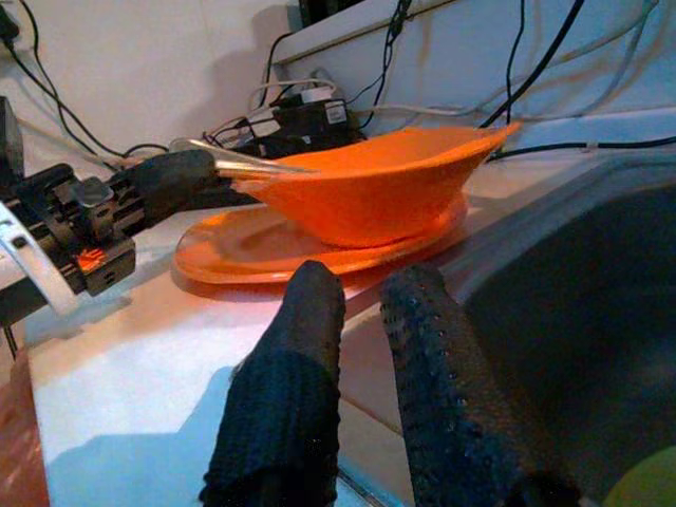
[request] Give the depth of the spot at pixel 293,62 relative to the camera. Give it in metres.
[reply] 0.873
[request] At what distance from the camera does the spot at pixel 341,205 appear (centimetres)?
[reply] 22.9
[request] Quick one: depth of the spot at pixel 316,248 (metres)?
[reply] 0.280
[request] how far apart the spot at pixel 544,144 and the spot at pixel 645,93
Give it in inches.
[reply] 4.2
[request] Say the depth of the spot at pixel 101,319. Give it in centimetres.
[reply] 26.7
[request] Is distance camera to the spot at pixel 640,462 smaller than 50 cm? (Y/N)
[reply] Y
